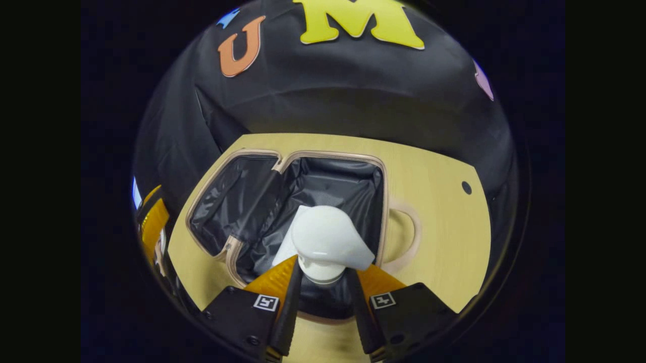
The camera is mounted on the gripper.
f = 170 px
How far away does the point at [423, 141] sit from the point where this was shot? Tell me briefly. Estimated at 19.8 inches.
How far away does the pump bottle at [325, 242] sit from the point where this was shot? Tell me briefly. Estimated at 3.5 inches.
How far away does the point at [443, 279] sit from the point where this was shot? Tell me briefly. Estimated at 8.1 inches.
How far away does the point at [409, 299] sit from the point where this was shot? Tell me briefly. Estimated at 2.5 inches.
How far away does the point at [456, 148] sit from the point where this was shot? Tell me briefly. Estimated at 18.1 inches.
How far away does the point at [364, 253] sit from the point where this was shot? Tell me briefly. Estimated at 3.6 inches.
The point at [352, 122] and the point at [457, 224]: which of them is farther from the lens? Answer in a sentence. The point at [352, 122] is the more distant one.
